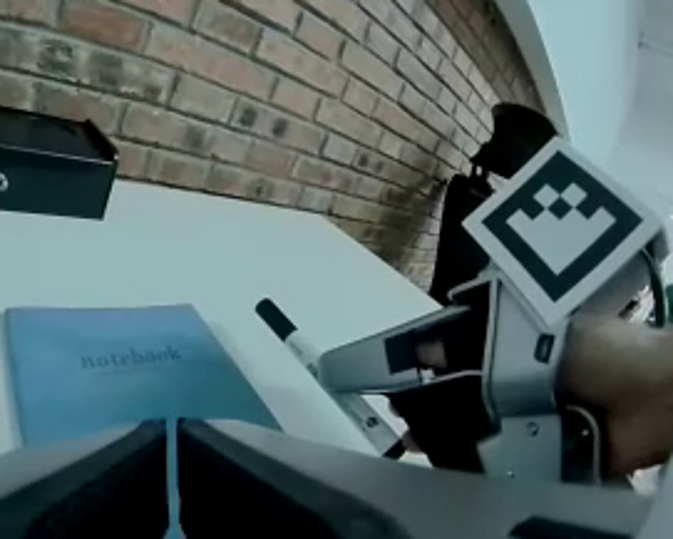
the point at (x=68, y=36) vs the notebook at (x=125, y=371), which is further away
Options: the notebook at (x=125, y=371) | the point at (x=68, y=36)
the point at (x=68, y=36)
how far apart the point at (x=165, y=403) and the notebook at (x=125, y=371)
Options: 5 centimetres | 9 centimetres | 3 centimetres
3 centimetres
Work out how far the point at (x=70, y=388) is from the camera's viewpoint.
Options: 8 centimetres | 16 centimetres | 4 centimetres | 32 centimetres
16 centimetres
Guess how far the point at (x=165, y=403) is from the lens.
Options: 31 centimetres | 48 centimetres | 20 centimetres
20 centimetres
